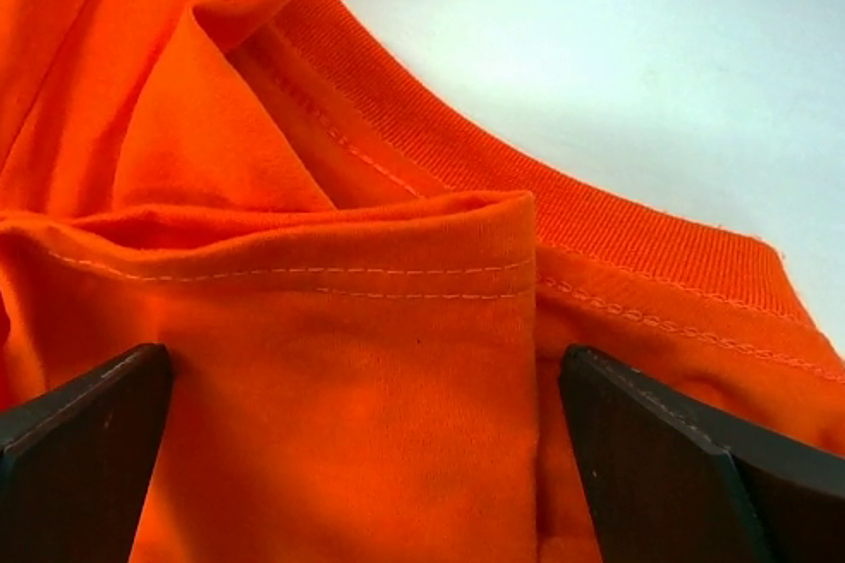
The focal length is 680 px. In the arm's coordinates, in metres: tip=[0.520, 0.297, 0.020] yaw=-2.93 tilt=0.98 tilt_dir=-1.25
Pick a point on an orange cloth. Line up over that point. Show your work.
Orange cloth: pixel (193, 165)
Going straight down, the gripper lands at: (361, 359)
Error right in the picture: about -0.033 m
Error up in the picture: about 0.041 m
Picture right, in the arm's axes = (cos(yaw), sin(yaw)) = (cos(-2.93), sin(-2.93)) = (-0.978, -0.210)
Picture up, in the arm's axes = (-sin(yaw), cos(yaw)) = (0.210, -0.978)
Move = error right * picture right + error up * picture up = -0.033 * (-0.978, -0.210) + 0.041 * (0.210, -0.978) = (0.041, -0.033) m
Target = tip + move = (0.520, 0.297) + (0.041, -0.033) = (0.561, 0.264) m
Distance to move = sqrt(0.041^2 + (-0.033)^2) = 0.053 m
Lined up before the move (within 0.02 m)? 0.053 >= 0.02, so no
